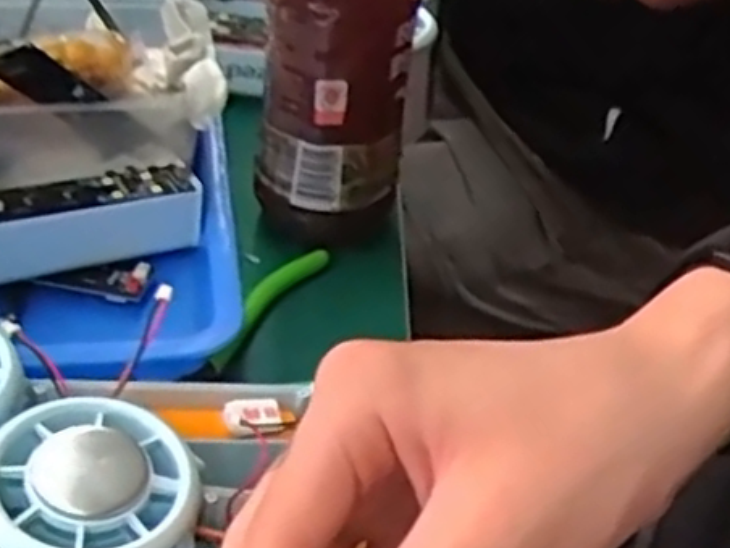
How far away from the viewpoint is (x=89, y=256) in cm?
38.8

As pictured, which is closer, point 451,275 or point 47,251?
point 47,251

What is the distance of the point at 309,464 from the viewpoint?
0.730 ft

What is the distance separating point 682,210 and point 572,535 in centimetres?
58.1

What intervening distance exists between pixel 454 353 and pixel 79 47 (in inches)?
8.42

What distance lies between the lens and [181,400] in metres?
0.32

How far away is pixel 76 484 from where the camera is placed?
0.25 m

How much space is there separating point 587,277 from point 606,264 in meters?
0.02

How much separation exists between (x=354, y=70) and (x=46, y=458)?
0.19 meters

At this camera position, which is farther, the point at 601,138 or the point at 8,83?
the point at 601,138

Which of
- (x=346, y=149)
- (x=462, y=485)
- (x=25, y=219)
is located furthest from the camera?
(x=346, y=149)

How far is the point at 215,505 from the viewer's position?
11.24 inches

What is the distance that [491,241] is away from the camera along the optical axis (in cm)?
73.4

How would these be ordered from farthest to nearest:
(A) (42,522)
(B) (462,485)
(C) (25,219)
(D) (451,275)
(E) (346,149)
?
(D) (451,275)
(E) (346,149)
(C) (25,219)
(A) (42,522)
(B) (462,485)

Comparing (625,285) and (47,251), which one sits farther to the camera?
(625,285)

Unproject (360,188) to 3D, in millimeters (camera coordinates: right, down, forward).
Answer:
(-2, -36, 413)

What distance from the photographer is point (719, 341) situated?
24.9 cm

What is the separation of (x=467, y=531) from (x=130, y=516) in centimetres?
9.2

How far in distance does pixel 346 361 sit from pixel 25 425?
0.10 meters

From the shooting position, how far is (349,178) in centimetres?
40.8

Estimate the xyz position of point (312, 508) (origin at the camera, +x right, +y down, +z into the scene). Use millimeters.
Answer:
(-12, 52, 219)

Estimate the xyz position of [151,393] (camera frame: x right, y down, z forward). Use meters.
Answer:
(-0.070, 0.039, 0.318)

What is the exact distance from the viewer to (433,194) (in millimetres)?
716
